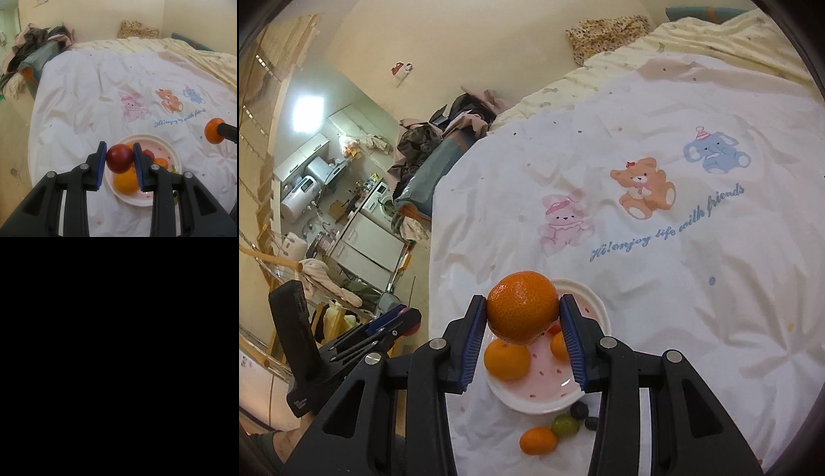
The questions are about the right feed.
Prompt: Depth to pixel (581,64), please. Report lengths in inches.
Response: 43.8 in.

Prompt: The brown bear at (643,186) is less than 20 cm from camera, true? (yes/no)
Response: No.

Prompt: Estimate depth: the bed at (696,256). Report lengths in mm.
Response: 220 mm.

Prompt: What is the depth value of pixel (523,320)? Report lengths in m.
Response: 0.108 m.

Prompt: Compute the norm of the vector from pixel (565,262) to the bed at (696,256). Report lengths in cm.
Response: 20.3 cm.

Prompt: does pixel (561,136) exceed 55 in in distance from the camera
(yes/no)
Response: No.

